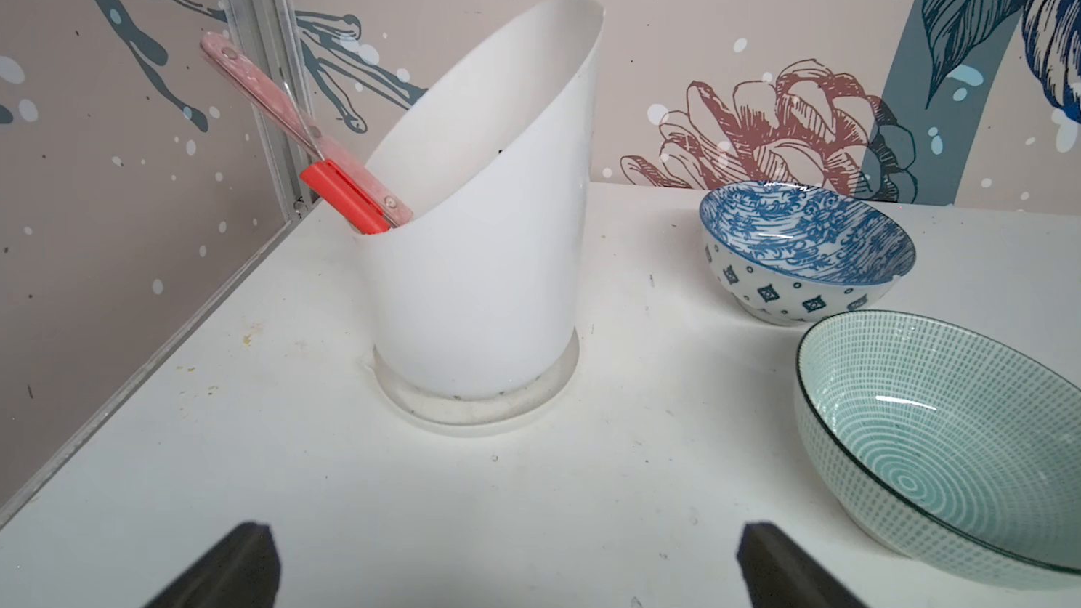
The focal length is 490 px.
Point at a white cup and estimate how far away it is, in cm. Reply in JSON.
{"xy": [487, 114], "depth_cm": 26.0}
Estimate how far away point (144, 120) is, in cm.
35.0
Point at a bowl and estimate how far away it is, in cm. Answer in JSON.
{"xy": [971, 459], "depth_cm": 20.6}
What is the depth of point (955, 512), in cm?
19.7
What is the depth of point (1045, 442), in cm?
19.5
